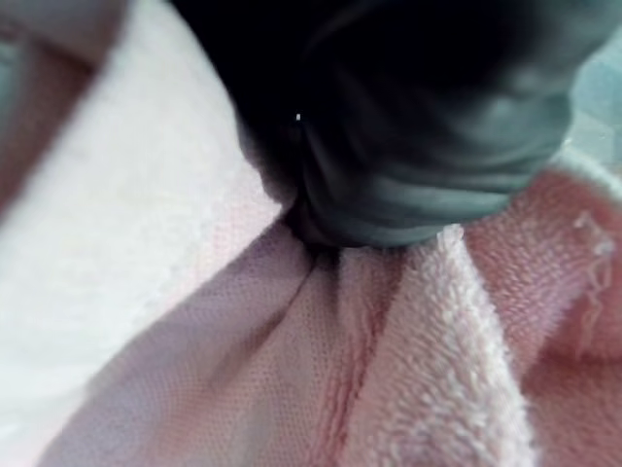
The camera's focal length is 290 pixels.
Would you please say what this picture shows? It shows a close-up of dark gripper fingers against soft pink and whitish fabric.
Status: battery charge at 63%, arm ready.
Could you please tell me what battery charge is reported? The reported battery charge is 63%.
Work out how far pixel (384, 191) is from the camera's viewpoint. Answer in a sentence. The depth is 80 mm.
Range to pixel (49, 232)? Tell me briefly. About 71 mm.
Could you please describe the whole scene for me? Soft, pale pink fabric fills much of the view, some of it fluffy like a towel and some with a finer weave. A dark, smooth gripper reaches in from the top and meets the fabric where it gathers into folds. A blurry whitish area of fabric is on the left, and a loose thread hangs on the right.
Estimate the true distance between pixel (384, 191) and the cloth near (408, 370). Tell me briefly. Close to 55 mm.
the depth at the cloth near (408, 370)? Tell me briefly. 91 mm or so.
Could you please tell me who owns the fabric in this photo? Sorry, the photo can't show that.
